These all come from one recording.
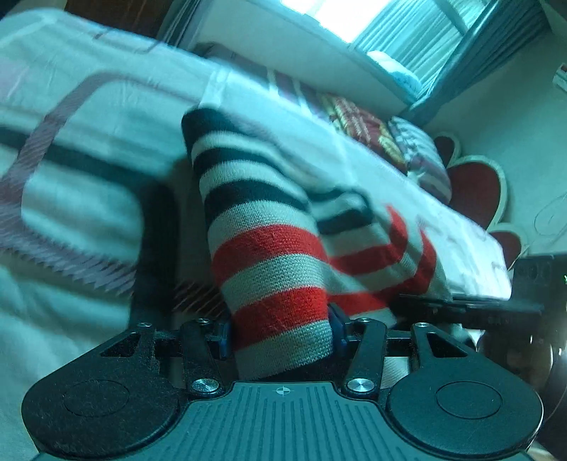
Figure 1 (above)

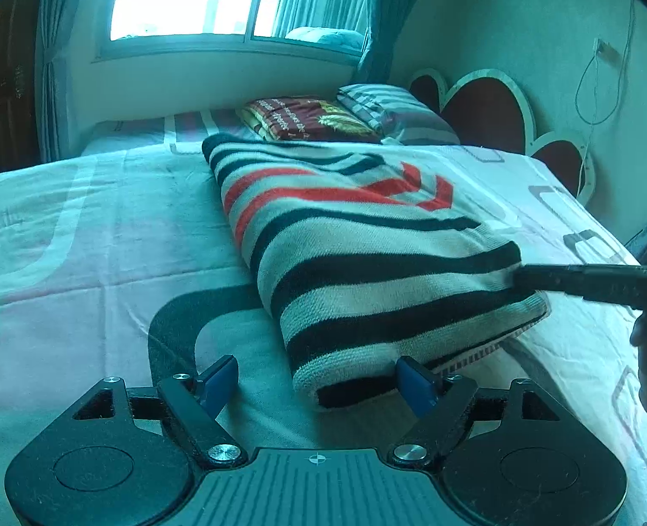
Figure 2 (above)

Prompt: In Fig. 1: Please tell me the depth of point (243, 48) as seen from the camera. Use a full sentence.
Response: Relative to the camera, point (243, 48) sits at a depth of 1.37 m.

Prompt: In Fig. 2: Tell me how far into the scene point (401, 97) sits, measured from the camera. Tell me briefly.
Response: Measured from the camera, point (401, 97) is 1.56 m away.

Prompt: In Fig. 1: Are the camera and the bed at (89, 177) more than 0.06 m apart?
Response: yes

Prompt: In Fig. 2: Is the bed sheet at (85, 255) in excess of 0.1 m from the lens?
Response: yes

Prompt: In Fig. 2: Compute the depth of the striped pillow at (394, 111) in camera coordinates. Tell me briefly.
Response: The striped pillow at (394, 111) sits 1.42 m from the camera.

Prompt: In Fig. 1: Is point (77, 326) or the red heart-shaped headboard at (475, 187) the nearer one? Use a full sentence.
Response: Between the red heart-shaped headboard at (475, 187) and point (77, 326), the nearer to the camera turns out to be point (77, 326).

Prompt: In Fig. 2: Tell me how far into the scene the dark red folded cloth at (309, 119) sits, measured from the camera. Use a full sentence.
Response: The distance between the camera and the dark red folded cloth at (309, 119) comes out to 1.30 m.

